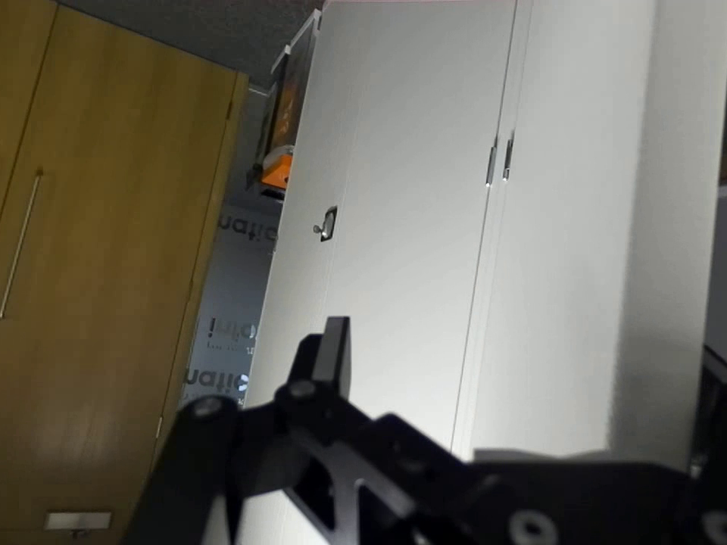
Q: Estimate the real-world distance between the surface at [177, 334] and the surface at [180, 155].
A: about 0.93 m
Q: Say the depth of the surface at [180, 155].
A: about 2.76 m
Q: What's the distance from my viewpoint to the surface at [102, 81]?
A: about 2.62 m
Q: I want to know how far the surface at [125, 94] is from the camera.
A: about 2.66 m
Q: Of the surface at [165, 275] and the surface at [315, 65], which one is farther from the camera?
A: the surface at [165, 275]
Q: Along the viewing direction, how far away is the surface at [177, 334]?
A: about 2.68 m
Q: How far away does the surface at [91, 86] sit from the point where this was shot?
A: about 2.60 m
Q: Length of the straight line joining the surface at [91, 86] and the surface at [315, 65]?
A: about 1.27 m
